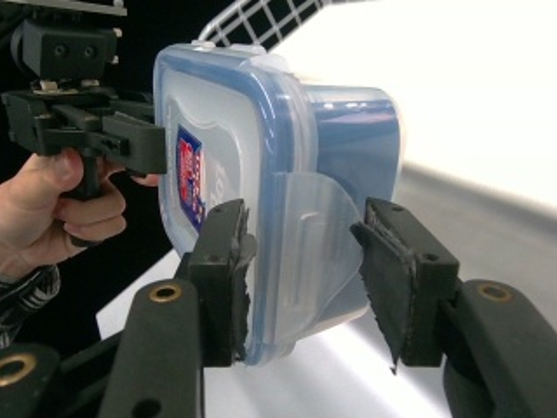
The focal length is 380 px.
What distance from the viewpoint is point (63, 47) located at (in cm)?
22.3

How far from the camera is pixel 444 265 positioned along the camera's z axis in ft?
0.232

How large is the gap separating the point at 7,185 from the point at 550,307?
0.381 metres

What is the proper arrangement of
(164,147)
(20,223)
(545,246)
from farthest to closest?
(545,246)
(20,223)
(164,147)

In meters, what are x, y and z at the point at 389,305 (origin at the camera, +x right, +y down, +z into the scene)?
(0.024, 0.021, 0.083)

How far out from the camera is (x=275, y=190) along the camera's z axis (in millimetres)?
92

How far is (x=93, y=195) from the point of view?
0.256 m

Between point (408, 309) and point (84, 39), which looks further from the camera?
point (84, 39)

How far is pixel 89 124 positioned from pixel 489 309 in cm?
19.3

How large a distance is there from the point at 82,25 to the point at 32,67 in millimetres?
41

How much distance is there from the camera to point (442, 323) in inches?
2.82

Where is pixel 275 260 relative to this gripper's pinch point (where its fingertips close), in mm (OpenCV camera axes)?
(-8, 7, -16)

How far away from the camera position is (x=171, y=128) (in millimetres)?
181

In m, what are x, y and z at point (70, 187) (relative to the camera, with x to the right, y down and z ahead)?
(-0.122, -0.013, 0.219)

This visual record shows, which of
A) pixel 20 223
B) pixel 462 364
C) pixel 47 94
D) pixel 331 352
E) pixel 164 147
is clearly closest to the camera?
pixel 462 364

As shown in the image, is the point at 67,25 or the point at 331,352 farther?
the point at 331,352

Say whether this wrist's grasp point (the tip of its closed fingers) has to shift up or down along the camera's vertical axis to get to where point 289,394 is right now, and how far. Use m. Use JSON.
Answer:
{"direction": "down", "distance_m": 0.158}

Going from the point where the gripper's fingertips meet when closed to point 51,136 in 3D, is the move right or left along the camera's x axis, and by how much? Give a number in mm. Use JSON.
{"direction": "left", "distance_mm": 123}

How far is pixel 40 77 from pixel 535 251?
373 mm

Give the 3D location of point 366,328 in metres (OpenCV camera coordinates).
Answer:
(0.079, 0.108, 0.343)

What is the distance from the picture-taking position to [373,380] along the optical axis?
30.9 centimetres

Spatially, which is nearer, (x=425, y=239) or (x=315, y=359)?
(x=425, y=239)

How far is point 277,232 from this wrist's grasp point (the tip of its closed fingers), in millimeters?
19

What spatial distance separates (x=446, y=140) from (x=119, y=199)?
345 millimetres

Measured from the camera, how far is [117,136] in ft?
0.611

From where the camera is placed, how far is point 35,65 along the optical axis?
0.220m

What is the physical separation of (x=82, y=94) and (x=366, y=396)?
30.2 centimetres
